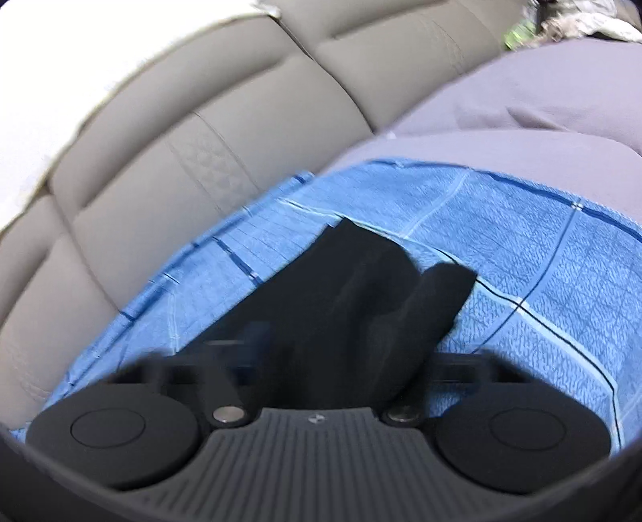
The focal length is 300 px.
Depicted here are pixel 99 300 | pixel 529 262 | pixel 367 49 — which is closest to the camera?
pixel 529 262

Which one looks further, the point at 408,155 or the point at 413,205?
the point at 408,155

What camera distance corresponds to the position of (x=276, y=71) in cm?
52.6

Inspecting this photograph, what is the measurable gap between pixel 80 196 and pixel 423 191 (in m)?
0.628

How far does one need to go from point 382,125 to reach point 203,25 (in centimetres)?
46.7

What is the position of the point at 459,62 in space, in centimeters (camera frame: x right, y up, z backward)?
(35.5, 50.7, -59.2)

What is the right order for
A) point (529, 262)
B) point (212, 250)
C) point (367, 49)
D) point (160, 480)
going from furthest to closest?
point (367, 49) > point (212, 250) > point (529, 262) > point (160, 480)

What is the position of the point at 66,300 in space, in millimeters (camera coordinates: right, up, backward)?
(-526, -87, -443)

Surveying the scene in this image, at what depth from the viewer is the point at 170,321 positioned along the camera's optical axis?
0.984 feet

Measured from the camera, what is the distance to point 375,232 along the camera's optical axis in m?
0.219

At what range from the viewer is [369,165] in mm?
338

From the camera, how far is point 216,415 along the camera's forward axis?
5.6cm

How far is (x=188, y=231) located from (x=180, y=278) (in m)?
0.120

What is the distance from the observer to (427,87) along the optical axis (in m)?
0.586

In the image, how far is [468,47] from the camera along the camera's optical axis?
0.593 m

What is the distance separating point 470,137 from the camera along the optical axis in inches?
10.67

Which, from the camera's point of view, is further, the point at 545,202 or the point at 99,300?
the point at 99,300

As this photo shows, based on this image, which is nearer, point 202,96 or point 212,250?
point 212,250

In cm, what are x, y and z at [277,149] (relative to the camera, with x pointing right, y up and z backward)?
(-8.1, 19.9, -51.9)

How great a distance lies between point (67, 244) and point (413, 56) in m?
0.893

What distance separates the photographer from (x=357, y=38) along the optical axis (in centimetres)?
55.8

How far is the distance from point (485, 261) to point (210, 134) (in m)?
0.510

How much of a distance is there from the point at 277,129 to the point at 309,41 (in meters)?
0.262
